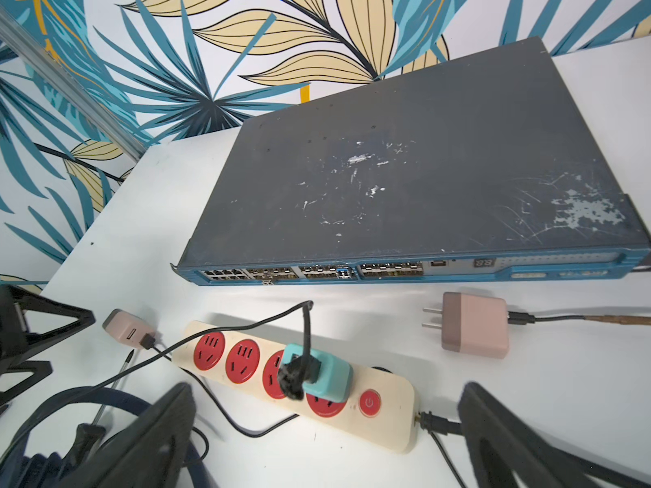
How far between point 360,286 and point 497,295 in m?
0.13

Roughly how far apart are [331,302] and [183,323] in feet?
0.66

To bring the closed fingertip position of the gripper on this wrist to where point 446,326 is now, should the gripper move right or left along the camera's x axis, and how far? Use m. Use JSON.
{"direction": "right", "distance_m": 0.097}

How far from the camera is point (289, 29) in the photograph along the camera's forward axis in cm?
44.0

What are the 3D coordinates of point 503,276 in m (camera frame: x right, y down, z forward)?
(0.156, 0.026, 0.241)

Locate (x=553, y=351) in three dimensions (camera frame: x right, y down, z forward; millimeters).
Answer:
(174, 76, 209)

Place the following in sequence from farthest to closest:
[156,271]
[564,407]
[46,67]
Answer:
[46,67]
[156,271]
[564,407]

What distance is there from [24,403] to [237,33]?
604 millimetres

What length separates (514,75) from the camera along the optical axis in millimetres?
312

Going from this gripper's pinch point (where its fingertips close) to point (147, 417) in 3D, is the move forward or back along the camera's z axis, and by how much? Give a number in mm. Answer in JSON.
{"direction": "back", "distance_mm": 19}

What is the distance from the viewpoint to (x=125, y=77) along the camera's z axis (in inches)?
22.60

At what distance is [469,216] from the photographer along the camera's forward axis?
0.24 metres

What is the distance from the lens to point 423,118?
12.99 inches

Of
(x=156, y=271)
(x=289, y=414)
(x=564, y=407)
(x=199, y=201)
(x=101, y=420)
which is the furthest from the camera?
(x=199, y=201)

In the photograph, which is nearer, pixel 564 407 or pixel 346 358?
pixel 564 407

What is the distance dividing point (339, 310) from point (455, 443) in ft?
0.45

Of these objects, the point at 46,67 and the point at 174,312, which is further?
the point at 46,67

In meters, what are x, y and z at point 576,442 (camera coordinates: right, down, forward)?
(0.165, 0.122, 0.182)

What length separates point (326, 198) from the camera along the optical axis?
0.32 metres

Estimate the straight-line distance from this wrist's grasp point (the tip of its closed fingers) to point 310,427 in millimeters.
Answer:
177

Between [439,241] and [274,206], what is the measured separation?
196 mm

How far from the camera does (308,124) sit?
1.356ft

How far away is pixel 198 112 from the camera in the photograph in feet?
1.98

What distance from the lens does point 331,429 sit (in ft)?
0.77

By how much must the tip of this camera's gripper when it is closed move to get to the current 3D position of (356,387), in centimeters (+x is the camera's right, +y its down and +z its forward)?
(2.4, 5.6, 12.1)

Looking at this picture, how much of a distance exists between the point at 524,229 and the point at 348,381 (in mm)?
179

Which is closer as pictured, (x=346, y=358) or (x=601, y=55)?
(x=346, y=358)
